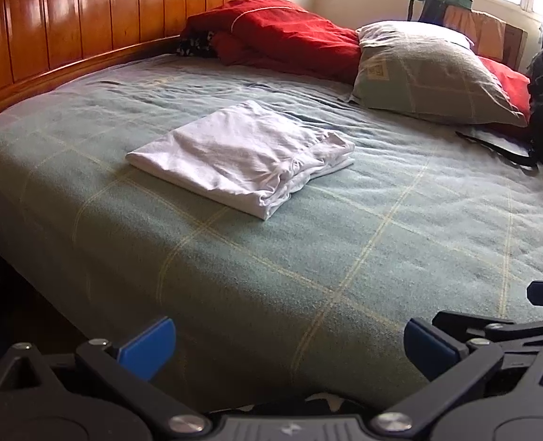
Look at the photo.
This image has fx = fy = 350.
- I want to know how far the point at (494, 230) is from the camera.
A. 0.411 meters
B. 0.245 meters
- A.
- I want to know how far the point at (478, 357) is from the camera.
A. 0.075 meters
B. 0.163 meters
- A.
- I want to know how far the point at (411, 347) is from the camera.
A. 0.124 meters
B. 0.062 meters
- A.
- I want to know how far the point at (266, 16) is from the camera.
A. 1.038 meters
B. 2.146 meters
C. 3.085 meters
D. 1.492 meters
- A.
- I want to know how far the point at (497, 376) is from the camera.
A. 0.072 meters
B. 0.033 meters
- A.
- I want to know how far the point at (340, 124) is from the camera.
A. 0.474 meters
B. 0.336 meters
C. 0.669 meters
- C.
